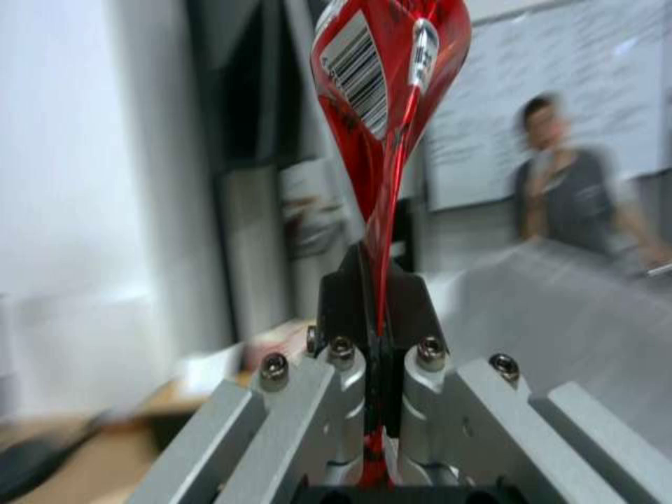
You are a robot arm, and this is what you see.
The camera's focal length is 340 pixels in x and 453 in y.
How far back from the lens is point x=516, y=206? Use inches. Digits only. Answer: 65.4
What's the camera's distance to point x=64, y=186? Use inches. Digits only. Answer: 27.8
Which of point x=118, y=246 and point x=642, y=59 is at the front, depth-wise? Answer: point x=118, y=246
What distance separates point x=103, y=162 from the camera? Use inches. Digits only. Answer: 27.1
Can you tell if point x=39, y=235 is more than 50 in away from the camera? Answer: No
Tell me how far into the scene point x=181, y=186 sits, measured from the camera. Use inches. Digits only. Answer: 34.6
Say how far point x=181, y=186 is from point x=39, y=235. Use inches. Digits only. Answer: 11.8
